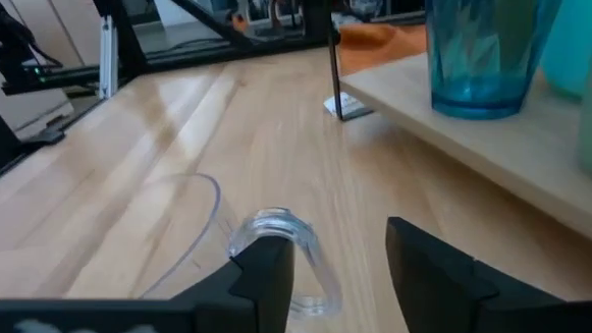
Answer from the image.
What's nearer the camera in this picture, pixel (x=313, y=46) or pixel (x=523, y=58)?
pixel (x=523, y=58)
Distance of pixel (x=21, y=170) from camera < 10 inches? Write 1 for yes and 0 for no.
0
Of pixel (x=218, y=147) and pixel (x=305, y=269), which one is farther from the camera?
pixel (x=218, y=147)
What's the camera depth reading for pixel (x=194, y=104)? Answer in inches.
about 18.4 inches
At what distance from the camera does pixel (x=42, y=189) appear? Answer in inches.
about 13.0 inches
